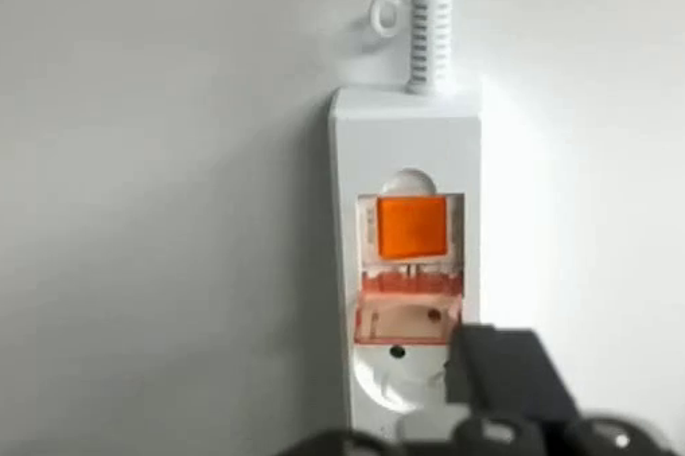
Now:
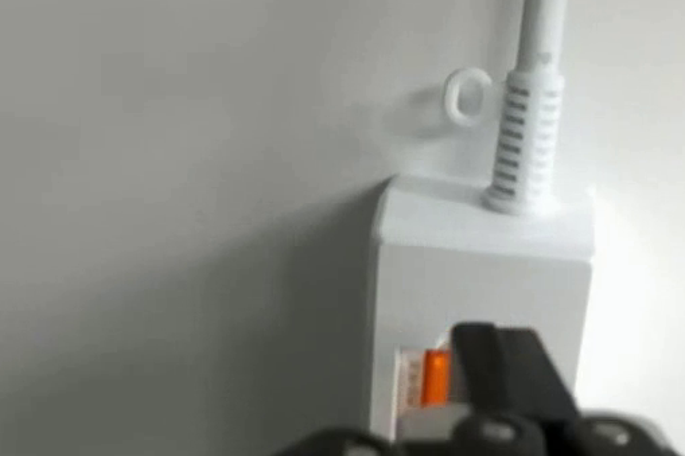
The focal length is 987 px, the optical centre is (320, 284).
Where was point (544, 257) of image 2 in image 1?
[446, 117]
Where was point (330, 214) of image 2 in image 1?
[299, 119]
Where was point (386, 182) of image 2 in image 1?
[337, 89]
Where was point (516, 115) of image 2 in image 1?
[419, 23]
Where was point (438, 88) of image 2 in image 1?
[366, 14]
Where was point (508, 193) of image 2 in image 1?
[421, 80]
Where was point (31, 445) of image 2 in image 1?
[89, 331]
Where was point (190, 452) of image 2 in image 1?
[212, 320]
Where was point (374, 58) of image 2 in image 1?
out of view
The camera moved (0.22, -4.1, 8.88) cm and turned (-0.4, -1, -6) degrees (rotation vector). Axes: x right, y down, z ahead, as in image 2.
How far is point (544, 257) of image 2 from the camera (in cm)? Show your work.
Same point in image 1: (446, 117)
Lens distortion: small
With the camera's turn undone = (446, 117) rotated by (0.4, 1, 6) degrees = (481, 125)
Parallax in y = 125 - 257 = -132 px
Pixels from centre = 125 - 284 = -159 px
Depth = (focal length × move down - pixels from centre × move ahead) / parallax = (987 × (-4.1) - (-159) × 8.88) / (-132) = (-4046.7 - (-1411.92)) / (-132) = -2634.78 / (-132) = 20.0 cm
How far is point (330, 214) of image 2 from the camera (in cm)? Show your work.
Same point in image 1: (299, 119)
Lens distortion: small
With the camera's turn undone = (299, 119) rotated by (0.4, 1, 6) degrees = (334, 112)
Parallax in y = 112 - 214 = -102 px
Pixels from centre = 112 - 284 = -172 px
Depth = (focal length × move down - pixels from centre × move ahead) / parallax = (987 × (-4.1) - (-172) × 8.88) / (-102) = (-4046.7 - (-1527.36)) / (-102) = -2519.34 / (-102) = 24.7 cm
